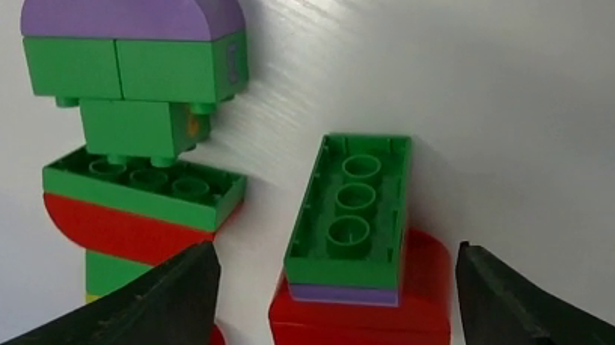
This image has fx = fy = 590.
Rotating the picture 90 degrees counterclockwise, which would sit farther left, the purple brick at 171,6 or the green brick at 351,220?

The purple brick.

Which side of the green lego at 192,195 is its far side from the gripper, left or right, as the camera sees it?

Left.

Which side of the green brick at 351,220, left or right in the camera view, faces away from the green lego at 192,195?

Right.

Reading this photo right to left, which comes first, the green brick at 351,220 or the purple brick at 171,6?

The green brick.

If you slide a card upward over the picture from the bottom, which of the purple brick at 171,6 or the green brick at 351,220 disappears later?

The purple brick.

